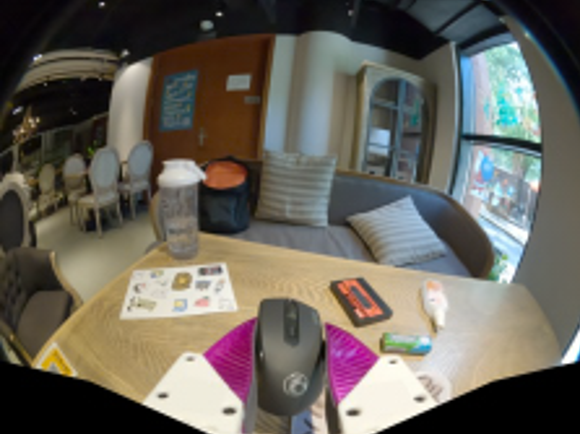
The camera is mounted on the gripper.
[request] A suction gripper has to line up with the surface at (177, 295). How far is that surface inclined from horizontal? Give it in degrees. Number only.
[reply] 0
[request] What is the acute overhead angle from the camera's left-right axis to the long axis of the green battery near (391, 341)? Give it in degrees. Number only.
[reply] 16
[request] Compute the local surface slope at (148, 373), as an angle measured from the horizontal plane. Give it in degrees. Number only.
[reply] 0
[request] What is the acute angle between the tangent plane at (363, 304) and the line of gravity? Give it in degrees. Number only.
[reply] 89
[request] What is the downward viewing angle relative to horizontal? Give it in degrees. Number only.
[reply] 19
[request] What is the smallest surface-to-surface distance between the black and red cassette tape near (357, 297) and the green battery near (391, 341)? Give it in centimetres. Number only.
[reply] 4
